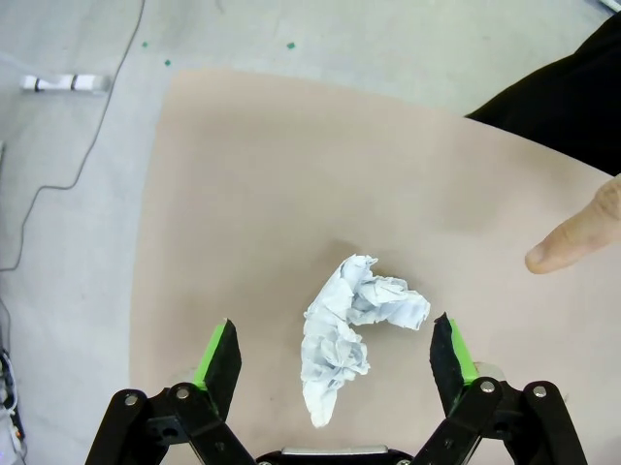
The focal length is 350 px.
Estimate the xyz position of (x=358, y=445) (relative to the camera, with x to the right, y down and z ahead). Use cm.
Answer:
(2.9, 13.7, 20.3)

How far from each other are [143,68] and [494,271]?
49.05 inches

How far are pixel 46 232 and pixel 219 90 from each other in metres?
1.339

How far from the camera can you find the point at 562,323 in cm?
19.5

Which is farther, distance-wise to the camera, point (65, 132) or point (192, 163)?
point (65, 132)

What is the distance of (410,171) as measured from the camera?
0.189m

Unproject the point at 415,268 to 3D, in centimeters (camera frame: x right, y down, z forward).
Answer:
(5.7, 1.8, 19.3)

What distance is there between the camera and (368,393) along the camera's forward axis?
0.201 m

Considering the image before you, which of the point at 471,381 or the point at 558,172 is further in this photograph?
the point at 558,172

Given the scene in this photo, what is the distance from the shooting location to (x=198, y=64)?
3.334 ft

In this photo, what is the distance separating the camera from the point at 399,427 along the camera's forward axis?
0.203 meters

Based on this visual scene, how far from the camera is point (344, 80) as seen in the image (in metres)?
0.998

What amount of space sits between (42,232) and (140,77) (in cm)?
71.1

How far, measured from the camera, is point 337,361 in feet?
0.525

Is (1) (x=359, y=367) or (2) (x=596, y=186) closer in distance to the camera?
(1) (x=359, y=367)

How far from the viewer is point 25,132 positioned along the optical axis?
1.056 metres

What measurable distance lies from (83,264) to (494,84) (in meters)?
1.557

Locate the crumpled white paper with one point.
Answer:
(348, 329)
